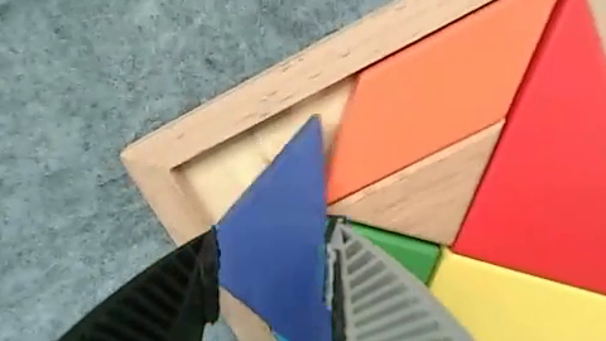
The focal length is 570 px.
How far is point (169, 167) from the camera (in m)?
0.14
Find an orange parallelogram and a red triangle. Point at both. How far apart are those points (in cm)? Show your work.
Orange parallelogram: pixel (441, 89), depth ~ 13.1 cm
Red triangle: pixel (567, 152), depth ~ 13.5 cm
Gap across the image ~ 3.4 cm
Depth gap = 13.5 - 13.1 = 0.4 cm
Total distance = sqrt(gap across the image**2 + depth gap**2) = sqrt(3.4**2 + 0.4**2) = 3.4 cm
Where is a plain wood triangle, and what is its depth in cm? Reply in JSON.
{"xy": [422, 195], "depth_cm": 14.0}
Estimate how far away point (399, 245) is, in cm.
14.4
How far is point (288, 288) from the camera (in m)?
0.13
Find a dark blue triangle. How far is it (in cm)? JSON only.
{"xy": [283, 241], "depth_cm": 12.8}
